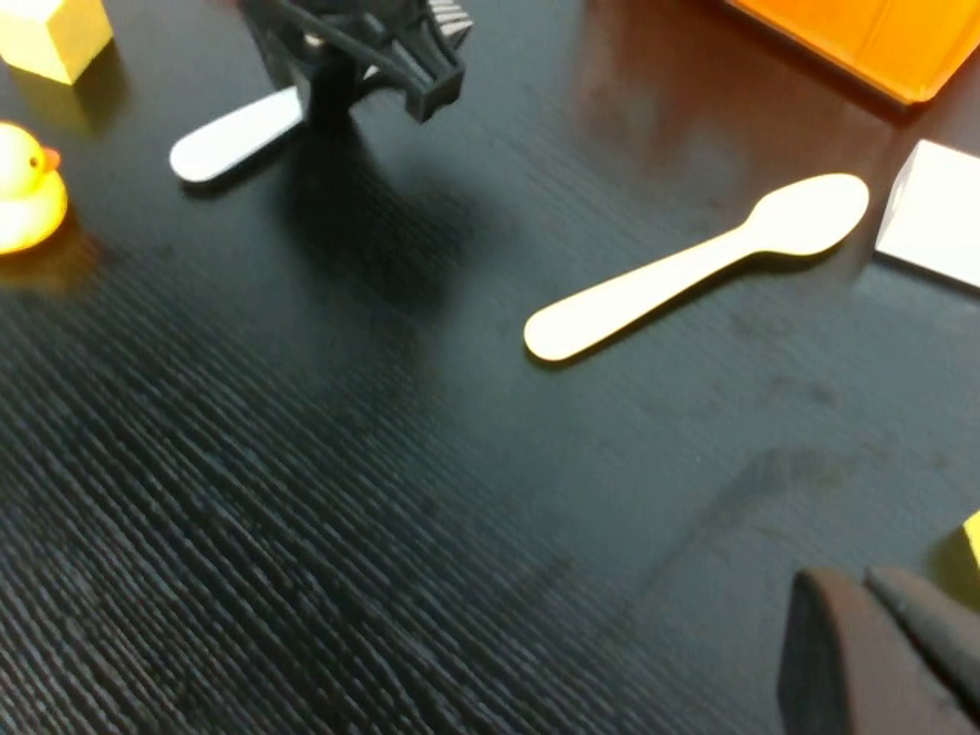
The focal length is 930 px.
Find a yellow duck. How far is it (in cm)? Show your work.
Position in the image: (32, 187)
Edges: (33, 140), (33, 245)
Apparent size = 245 - 140 = 105 px
Real size: about 4.1 cm
Depth = focal length * real size / apparent size = 930 * 4.1 / 105 = 36.3 cm
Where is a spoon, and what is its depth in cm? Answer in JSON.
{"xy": [807, 215], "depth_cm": 40.4}
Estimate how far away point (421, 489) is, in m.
0.34
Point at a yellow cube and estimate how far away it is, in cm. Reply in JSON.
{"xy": [52, 39], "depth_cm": 40.0}
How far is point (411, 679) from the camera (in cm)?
30.9
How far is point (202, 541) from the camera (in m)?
0.33
